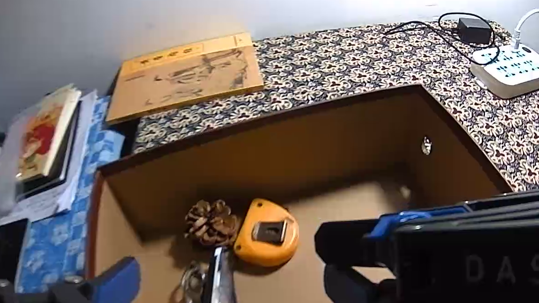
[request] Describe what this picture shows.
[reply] A gripper reaches over an open brown box holding a pine cone, an orange tape measure and some metallic items, with a power strip, a flat tan item with a picture on it and a pile of papers around it.
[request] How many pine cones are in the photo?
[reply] There is one pine cone.
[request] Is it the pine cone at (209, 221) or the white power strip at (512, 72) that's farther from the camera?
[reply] the white power strip
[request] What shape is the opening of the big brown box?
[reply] The box's opening is roughly rectangular.
